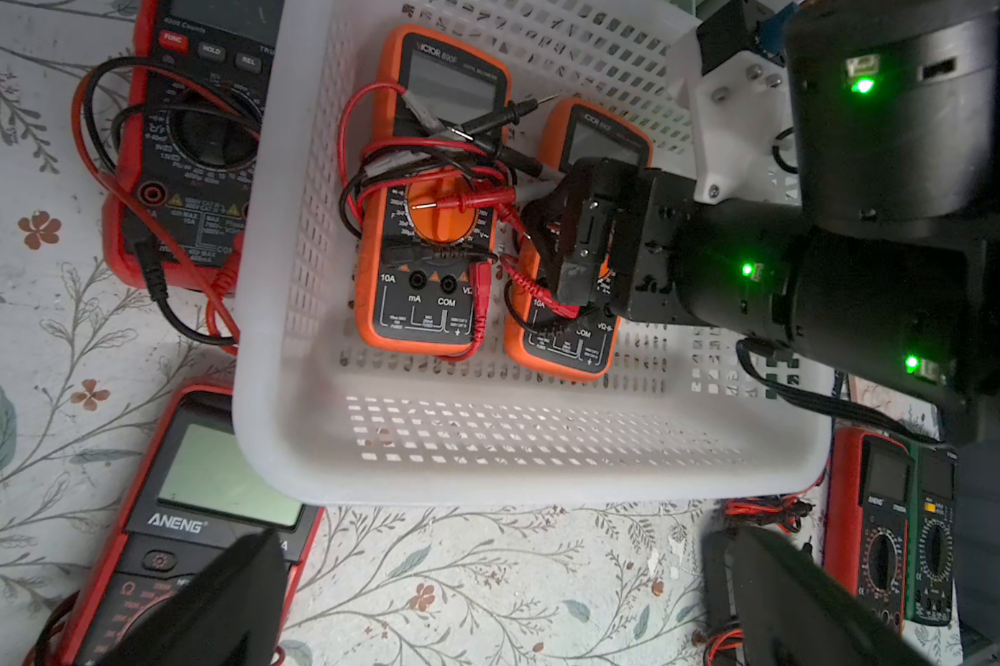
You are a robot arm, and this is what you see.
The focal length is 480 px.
<question>A vertical partition drawn in the image halfway between the orange multimeter at (568, 353) and the red-booted black ANENG multimeter at (198, 500) splits the picture in two. Which part holds the red-booted black ANENG multimeter at (198, 500): right or left?</question>
<answer>Left</answer>
<question>If the red-booted black ANENG multimeter at (198, 500) were moved halfway toward the orange multimeter at (568, 353), would it then be left of the orange multimeter at (568, 353) in the camera's view?</question>
<answer>Yes</answer>
